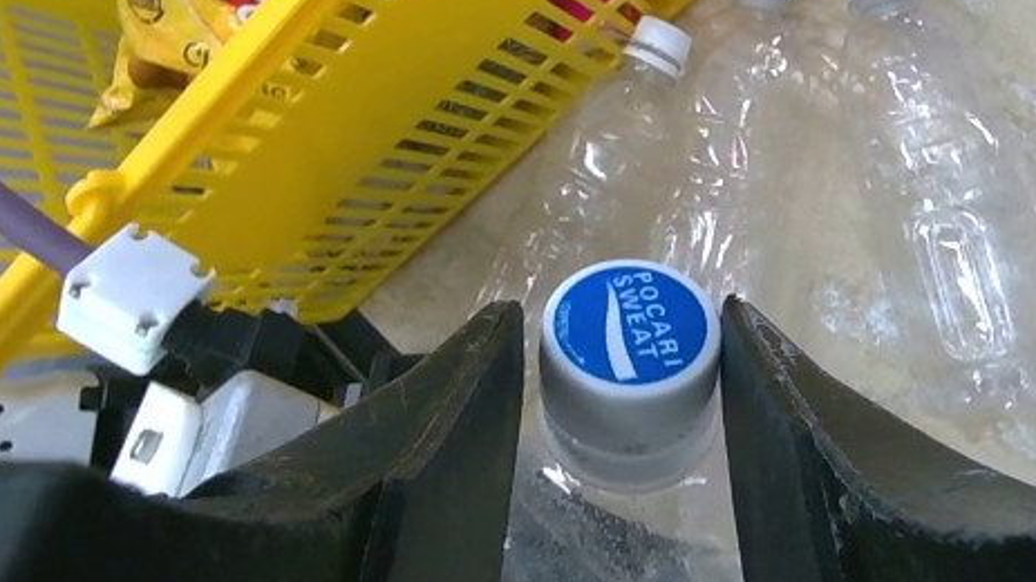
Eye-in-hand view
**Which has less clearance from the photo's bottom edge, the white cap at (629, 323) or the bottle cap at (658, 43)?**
The white cap.

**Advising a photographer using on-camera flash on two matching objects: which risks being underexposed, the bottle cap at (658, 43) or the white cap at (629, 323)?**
The bottle cap.

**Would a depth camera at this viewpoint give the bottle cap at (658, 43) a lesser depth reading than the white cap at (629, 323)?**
No.

